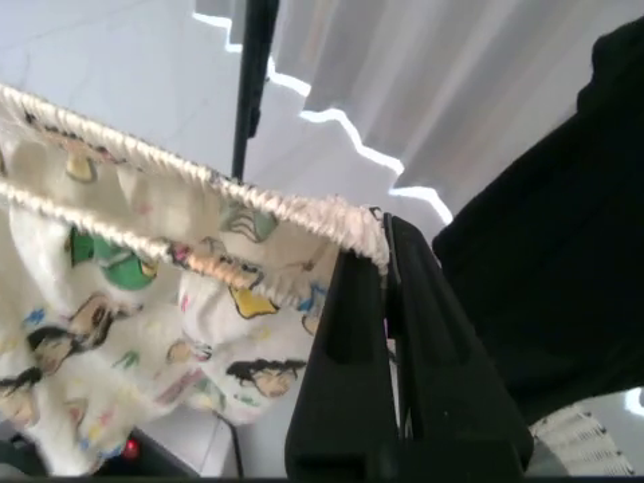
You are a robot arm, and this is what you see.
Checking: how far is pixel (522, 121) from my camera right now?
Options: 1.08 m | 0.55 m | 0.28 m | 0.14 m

1.08 m

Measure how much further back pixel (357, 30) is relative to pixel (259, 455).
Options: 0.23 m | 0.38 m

0.23 m

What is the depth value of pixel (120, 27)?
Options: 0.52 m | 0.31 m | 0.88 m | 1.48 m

1.48 m

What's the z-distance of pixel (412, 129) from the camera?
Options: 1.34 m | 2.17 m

1.34 m

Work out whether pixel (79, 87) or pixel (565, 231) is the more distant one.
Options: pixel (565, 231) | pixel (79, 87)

pixel (79, 87)

